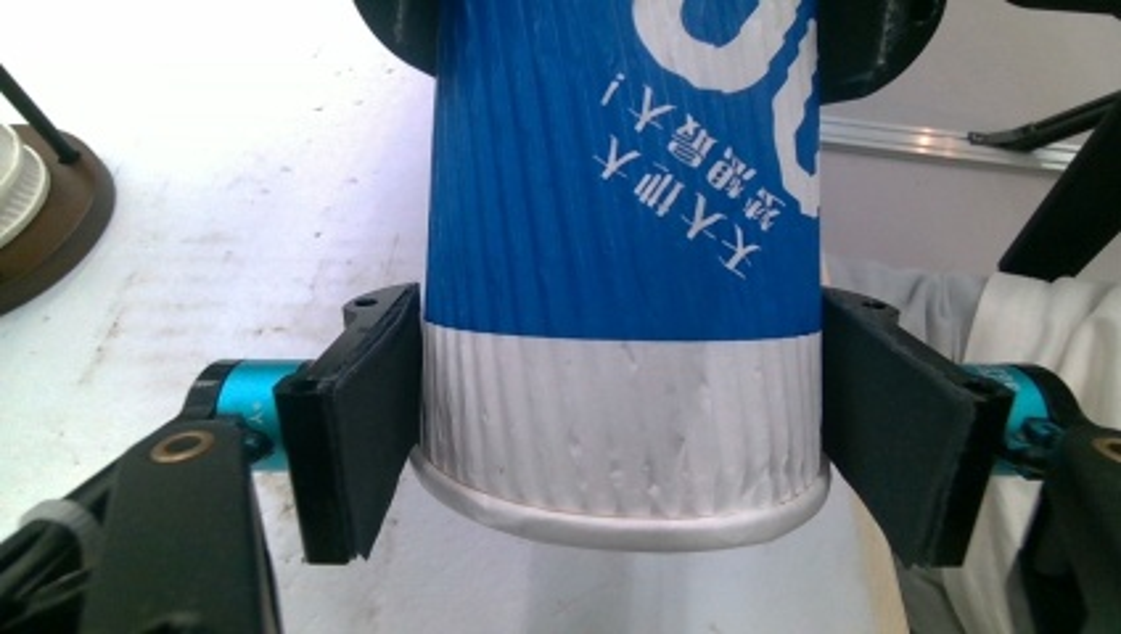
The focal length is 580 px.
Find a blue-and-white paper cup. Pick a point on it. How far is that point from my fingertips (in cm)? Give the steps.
Where the fingertips would meet: at (609, 354), depth ≈ 11.4 cm
Blue-and-white paper cup: at (625, 289), depth ≈ 6.9 cm
Forward = object depth − fingertip depth = 6.9 − 11.4 = -4.5 cm
Right of the fingertips ≈ -0.2 cm
Down from the fingertips ≈ -1.1 cm
Straight-line distance = √(forward² + right² + down²) = √((-4.5)² + (-0.2)² + (-1.1)²) = 4.6 cm
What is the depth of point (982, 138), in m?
1.236
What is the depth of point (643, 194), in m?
0.068
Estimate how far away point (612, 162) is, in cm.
6.8
